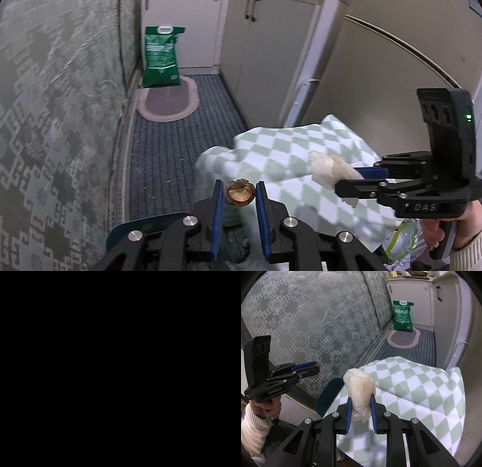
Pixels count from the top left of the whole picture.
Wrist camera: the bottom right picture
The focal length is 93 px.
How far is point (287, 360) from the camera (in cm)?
32.0
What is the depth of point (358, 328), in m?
0.649
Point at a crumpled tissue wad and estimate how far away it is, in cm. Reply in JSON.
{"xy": [359, 390], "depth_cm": 10.9}
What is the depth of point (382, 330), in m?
0.939
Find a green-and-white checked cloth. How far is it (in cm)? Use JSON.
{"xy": [422, 391], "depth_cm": 14.1}
